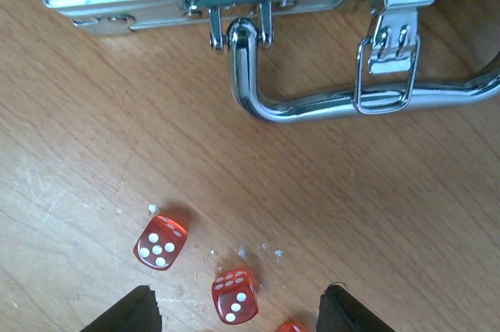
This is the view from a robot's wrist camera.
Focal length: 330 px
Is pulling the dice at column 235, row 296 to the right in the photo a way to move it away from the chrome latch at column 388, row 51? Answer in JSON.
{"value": "no"}
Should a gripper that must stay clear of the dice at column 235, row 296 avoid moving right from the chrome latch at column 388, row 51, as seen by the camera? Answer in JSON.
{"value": "no"}
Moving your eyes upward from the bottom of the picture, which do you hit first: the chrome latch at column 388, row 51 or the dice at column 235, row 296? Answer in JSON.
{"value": "the dice"}
